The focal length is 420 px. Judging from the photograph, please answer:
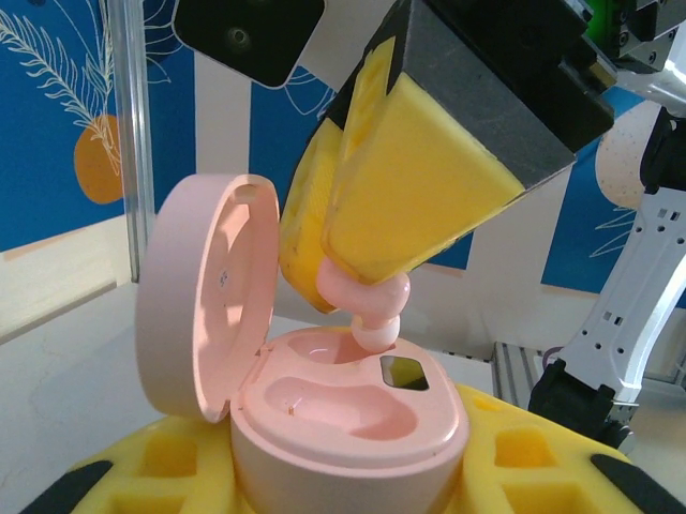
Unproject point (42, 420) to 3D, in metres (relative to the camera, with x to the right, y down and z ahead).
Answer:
(-0.350, 0.191, 0.485)

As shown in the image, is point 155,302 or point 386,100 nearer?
point 155,302

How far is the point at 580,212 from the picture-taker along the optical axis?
659 millimetres

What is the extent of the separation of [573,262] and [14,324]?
895 mm

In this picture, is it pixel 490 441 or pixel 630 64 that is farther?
pixel 630 64

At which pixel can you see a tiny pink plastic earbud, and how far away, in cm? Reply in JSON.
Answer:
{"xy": [370, 305], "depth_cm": 8.8}

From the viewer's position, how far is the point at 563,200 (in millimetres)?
660

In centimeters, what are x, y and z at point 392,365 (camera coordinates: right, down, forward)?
(1.1, 2.3, 9.0)

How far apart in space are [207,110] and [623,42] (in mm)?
706

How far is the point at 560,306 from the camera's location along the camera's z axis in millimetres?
712

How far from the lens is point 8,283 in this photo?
62.9 centimetres

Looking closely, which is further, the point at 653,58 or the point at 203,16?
the point at 653,58

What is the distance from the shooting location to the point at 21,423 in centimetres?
47.7

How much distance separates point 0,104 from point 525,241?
0.804m

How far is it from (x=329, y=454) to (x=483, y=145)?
2.49 inches

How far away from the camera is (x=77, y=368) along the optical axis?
22.69 inches

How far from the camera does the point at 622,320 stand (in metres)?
0.380

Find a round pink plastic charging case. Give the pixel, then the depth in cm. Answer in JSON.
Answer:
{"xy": [354, 423], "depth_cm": 7.5}

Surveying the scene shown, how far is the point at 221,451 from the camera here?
7.2 centimetres
